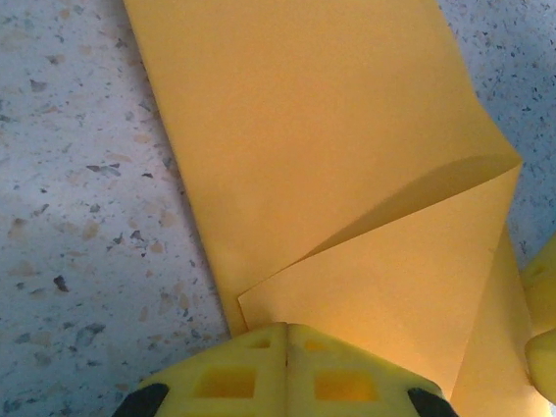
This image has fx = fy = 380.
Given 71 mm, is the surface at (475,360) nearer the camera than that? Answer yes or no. no
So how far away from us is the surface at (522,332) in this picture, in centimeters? Maybe 12.2 cm.
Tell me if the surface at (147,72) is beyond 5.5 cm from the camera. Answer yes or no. yes
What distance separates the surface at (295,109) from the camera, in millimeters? The depth is 105 mm.
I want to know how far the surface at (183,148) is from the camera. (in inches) 3.6 in.
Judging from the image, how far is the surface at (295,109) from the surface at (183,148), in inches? 1.3 in
